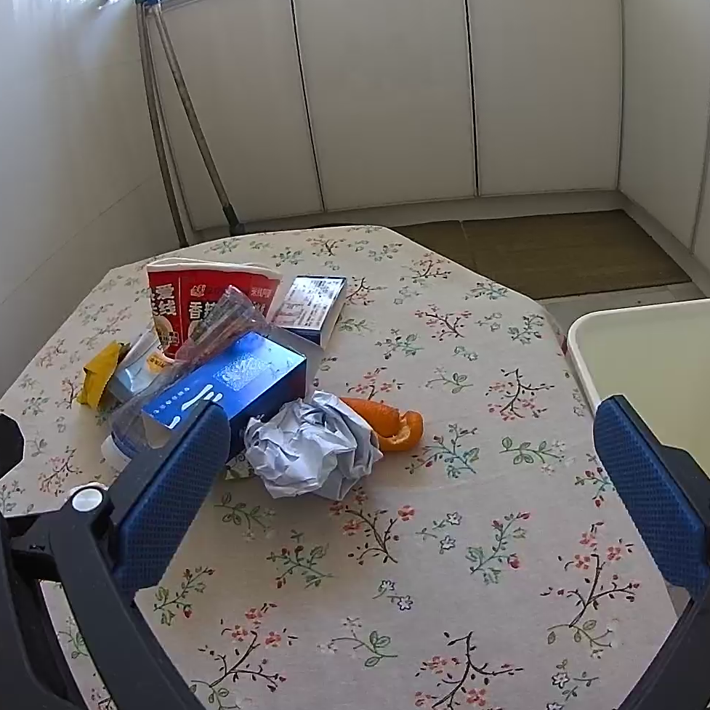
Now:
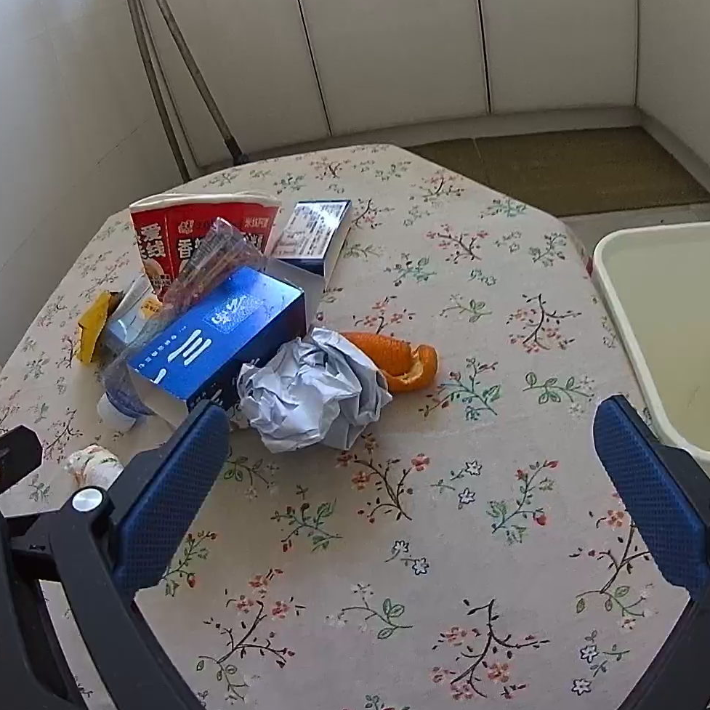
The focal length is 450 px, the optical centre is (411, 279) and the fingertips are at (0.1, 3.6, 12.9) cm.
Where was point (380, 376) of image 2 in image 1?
[373, 436]
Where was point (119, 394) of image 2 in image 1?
[125, 438]
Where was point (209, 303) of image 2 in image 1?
[219, 362]
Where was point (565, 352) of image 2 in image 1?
[539, 419]
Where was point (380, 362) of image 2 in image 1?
[373, 423]
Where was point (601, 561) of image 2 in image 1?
[569, 599]
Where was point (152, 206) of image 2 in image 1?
[167, 267]
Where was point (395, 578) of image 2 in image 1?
[382, 613]
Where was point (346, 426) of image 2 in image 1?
[340, 479]
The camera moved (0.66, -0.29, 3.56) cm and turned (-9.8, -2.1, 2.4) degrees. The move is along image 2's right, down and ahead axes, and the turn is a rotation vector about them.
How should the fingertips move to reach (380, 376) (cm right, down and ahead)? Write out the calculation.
Match in image 1: (373, 436)
Lens distortion: too large to triangulate
Depth by eye ~ 23.6 cm
Right of the camera = (x - centre x) * depth / focal length = (380 - 411) * 23.6 / 450 = -1.6 cm
Down from the camera = (y - centre y) * depth / focal length = (376 - 279) * 23.6 / 450 = 5.1 cm
Offset = (right, down, depth) - fingertips = (-1.6, 5.1, 23.6) - (0.1, 3.6, 12.9) = (-1.7, 1.5, 10.7) cm
Between the fingers? no
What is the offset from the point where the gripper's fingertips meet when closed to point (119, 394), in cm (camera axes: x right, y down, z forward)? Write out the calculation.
Match in image 1: (125, 438)
Lens distortion: large, but it has little effect on this depth
With the camera's turn undone = (125, 438) rotated by (9.8, 2.1, -2.4) degrees = (165, 364)
Disparity in x = 165 - 119 = 46 px
Pixels from centre = 165 - 411 = -246 px
Depth = (focal length * move right - pixels from centre * move ahead) / disparity = (450 * 0.66 - (-246) * 3.56) / 46 = (297 - (-875.76)) / 46 = 1172.76 / 46 = 25.5 cm
Right of the camera ~ -20.2 cm
Down from the camera ~ 7.9 cm
Offset = (right, down, depth) - fingertips = (-20.2, 7.9, 25.5) - (0.1, 3.6, 12.9) = (-20.3, 4.3, 12.6) cm
Between the fingers? no
